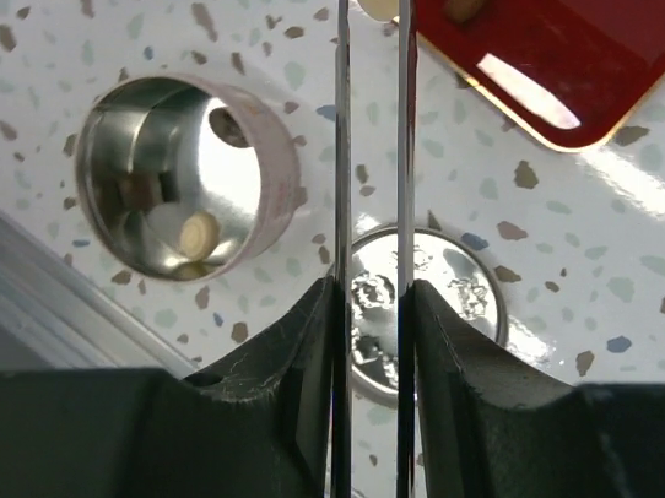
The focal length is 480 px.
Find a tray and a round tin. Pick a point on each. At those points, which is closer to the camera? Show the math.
Tray: pixel (594, 10), depth ≈ 29.5 cm
Round tin: pixel (174, 145), depth ≈ 36.3 cm
Depths: 29.5 < 36.3
Closer: tray
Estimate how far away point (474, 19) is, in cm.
30.9
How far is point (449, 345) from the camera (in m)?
0.09
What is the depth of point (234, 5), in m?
0.34
